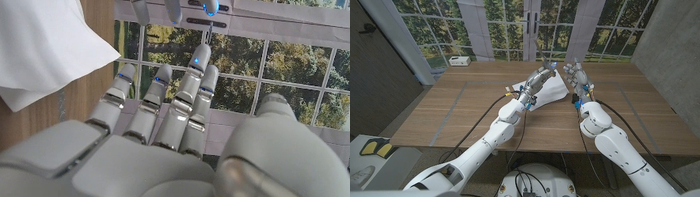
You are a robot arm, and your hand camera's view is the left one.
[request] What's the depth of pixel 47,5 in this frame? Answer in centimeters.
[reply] It's 27.7 cm away.
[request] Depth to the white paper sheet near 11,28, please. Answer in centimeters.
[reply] It's about 21.2 cm away.
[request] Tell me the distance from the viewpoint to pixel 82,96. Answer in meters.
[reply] It's 0.419 m away.
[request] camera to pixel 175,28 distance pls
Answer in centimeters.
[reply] Close to 57.0 cm.
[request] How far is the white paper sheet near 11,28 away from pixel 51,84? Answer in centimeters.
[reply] It's about 6.7 cm.
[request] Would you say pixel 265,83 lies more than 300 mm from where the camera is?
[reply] Yes
